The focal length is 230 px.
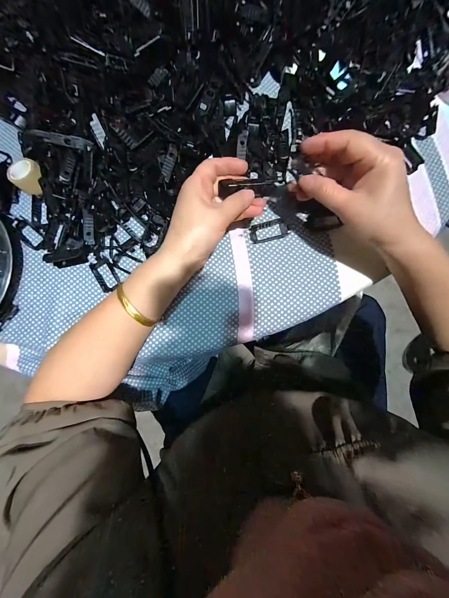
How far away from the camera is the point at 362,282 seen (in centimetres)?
28.9

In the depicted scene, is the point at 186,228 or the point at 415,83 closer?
the point at 186,228

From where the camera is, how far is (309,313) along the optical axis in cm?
28.1

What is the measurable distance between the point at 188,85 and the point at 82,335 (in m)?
0.32

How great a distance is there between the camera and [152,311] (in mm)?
231

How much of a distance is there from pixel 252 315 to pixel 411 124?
0.32m

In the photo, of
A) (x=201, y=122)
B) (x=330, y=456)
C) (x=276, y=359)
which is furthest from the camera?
(x=276, y=359)

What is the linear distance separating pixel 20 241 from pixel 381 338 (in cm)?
72.3

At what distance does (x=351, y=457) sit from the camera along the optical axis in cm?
21.9

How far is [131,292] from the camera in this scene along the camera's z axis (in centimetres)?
21.9

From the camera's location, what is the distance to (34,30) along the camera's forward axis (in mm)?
294

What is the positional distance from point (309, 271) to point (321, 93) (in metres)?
0.23

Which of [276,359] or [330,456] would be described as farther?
[276,359]

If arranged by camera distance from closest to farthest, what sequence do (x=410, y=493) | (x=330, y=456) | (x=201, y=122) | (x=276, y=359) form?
(x=410, y=493)
(x=330, y=456)
(x=201, y=122)
(x=276, y=359)

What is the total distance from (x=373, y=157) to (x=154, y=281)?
211 mm

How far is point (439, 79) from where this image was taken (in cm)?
30.7

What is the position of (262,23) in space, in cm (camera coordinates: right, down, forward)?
(4.9, -36.3, 29.8)

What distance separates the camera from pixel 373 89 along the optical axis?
298 mm

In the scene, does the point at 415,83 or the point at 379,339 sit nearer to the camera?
the point at 415,83

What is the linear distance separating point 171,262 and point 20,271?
0.773 feet

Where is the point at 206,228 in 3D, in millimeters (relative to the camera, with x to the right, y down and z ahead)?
(-16, -64, 208)

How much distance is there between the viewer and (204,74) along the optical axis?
29.0cm

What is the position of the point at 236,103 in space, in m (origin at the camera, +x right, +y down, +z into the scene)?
(0.016, -0.266, 0.309)
